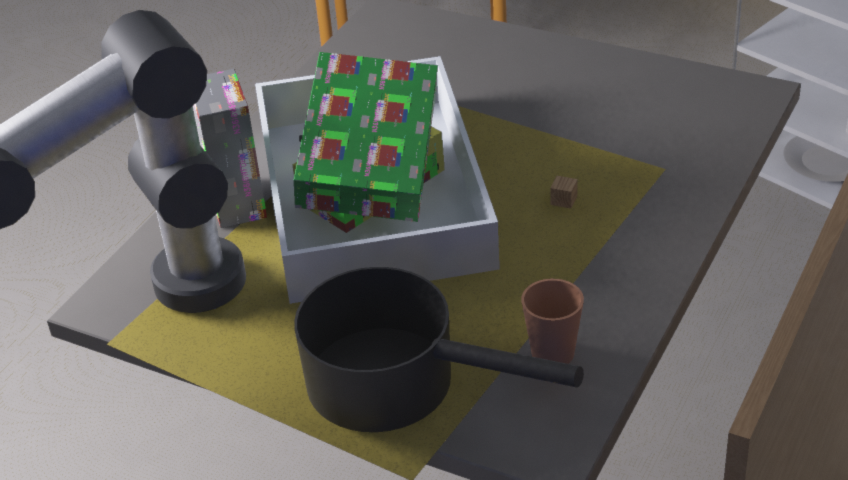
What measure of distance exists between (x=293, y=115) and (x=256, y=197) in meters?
0.211

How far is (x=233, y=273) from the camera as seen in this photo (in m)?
1.750

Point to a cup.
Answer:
[552,318]

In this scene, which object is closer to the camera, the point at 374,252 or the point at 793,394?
the point at 793,394

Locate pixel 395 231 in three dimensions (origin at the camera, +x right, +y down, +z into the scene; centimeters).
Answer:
(-3.6, -1.1, 184.2)

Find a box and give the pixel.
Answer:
(231, 146)

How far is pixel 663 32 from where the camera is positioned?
368.1cm

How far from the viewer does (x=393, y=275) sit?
5.407 feet

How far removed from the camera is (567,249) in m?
1.798

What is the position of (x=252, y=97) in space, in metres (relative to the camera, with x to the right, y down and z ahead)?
(-0.423, -0.352, 3.570)

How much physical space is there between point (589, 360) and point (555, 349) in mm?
54

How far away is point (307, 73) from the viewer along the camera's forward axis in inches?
84.55

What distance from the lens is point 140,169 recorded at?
166.5 cm

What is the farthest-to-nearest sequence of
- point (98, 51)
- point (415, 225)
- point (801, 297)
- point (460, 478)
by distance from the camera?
1. point (98, 51)
2. point (460, 478)
3. point (415, 225)
4. point (801, 297)

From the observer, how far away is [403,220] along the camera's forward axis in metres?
1.858

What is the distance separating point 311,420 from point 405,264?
0.808 ft

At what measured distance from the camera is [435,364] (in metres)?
1.561

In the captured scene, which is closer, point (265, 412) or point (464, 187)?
point (265, 412)

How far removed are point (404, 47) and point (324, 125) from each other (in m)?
0.434
